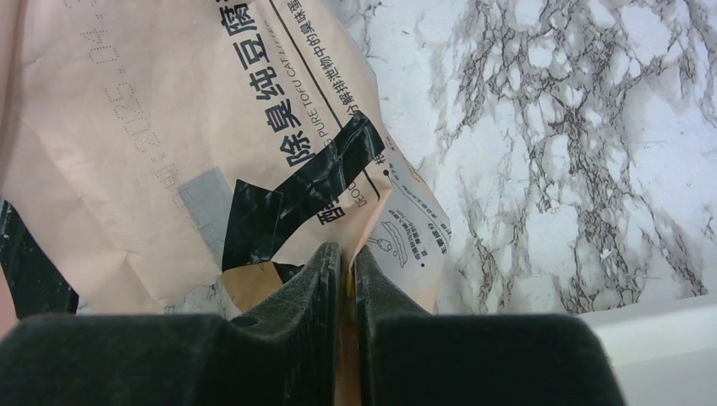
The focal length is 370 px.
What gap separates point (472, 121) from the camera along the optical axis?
0.985ft

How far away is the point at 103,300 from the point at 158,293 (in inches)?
0.65

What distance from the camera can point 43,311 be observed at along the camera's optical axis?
270 millimetres

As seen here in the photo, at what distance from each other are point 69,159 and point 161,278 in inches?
1.89

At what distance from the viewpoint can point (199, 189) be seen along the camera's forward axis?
13.1cm

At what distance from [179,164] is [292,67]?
54 millimetres

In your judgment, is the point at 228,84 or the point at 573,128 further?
the point at 573,128

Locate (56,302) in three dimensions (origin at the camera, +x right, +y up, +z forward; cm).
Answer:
(-22.7, -7.3, 27.1)

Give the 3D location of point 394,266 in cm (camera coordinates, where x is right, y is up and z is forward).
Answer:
(1.5, -2.7, 16.1)

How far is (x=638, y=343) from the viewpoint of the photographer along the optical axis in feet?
0.613

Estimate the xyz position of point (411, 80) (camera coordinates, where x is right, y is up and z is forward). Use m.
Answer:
(0.042, 0.104, 0.307)

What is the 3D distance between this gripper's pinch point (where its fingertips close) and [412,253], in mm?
34

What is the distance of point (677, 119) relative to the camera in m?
0.303

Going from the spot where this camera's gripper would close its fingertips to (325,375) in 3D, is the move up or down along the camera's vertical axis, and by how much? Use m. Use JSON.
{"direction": "down", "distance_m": 0.027}

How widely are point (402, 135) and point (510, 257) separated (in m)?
0.127

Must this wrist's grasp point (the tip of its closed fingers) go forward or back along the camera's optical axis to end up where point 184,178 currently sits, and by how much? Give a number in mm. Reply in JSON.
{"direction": "back", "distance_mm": 21}

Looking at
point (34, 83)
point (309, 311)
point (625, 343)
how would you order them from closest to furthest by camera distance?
point (309, 311)
point (34, 83)
point (625, 343)

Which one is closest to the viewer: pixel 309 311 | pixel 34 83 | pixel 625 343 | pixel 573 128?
pixel 309 311

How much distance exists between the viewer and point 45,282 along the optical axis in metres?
0.273

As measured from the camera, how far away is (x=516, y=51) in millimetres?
313

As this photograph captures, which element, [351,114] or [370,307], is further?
[351,114]

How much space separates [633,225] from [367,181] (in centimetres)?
26.0

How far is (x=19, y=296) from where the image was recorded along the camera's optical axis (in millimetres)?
271

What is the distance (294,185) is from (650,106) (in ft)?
1.066

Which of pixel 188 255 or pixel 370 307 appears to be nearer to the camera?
pixel 370 307

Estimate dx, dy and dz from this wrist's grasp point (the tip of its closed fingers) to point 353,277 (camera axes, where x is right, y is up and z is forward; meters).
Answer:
(0.003, -0.006, -0.022)

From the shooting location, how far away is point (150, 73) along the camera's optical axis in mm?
125
